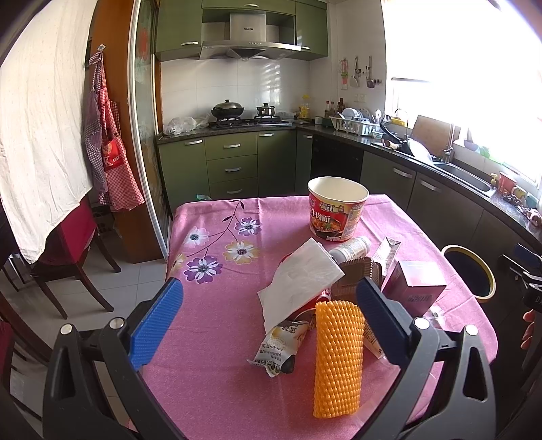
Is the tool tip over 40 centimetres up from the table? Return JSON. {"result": false}
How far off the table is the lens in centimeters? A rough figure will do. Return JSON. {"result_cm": 27}
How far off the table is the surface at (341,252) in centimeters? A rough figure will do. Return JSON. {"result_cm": 4}
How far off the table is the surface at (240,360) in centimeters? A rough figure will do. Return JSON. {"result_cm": 0}
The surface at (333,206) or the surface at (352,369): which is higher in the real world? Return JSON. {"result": "surface at (333,206)"}
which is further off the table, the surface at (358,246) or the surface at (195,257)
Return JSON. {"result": "surface at (358,246)"}
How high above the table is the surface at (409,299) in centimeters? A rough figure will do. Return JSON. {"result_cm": 5}
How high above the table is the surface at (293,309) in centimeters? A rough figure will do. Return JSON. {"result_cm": 5}
